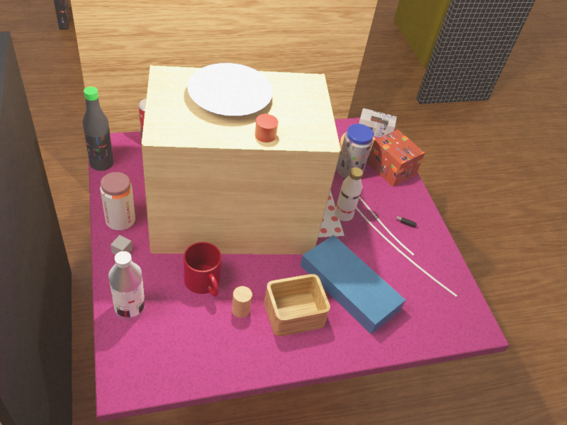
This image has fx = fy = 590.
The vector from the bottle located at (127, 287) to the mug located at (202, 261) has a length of 0.2 m.
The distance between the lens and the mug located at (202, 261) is 1.3 m.
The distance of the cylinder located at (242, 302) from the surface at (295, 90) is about 0.5 m.
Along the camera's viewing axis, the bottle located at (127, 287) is 1.1 m out.
